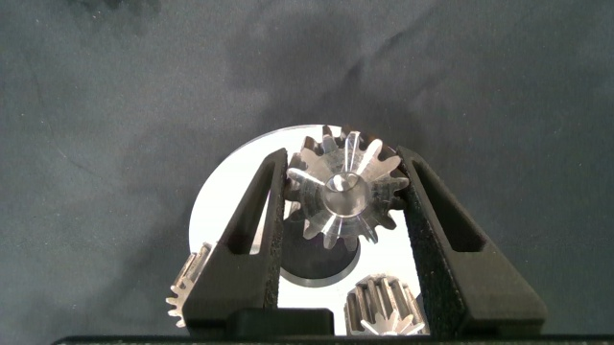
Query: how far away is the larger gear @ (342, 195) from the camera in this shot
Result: ~10.5 centimetres.
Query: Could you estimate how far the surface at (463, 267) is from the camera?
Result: ~7.3 centimetres.
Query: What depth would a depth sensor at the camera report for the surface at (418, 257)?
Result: ~9.4 centimetres.
